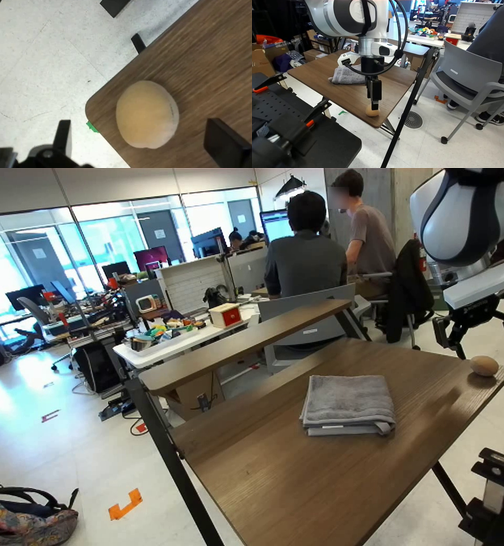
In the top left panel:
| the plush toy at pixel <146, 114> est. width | 5cm |
